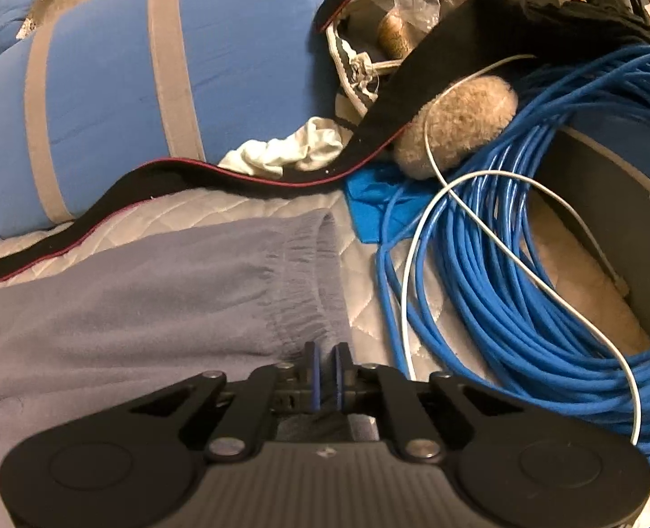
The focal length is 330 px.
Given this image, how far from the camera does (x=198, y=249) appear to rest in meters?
0.229

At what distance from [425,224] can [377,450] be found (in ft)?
0.671

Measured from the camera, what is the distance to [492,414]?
2.73 inches

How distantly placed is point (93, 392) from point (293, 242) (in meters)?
0.165

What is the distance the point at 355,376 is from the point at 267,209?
0.781ft

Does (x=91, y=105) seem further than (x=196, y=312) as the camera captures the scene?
Yes

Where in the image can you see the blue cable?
[505,308]

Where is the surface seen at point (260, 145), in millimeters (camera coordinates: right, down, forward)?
(-68, -125, 330)

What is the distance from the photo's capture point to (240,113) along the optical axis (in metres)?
0.335

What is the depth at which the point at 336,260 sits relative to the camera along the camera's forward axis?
23.7 centimetres

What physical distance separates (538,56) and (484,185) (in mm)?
135

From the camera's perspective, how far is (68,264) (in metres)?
0.292

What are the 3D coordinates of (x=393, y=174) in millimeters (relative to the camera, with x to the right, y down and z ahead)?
(64, -84, 301)

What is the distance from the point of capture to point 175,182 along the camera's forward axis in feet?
1.093

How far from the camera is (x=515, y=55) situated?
219 millimetres

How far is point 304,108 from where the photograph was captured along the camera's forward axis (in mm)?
345

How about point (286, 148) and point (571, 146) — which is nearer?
point (571, 146)

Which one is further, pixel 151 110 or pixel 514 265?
pixel 151 110
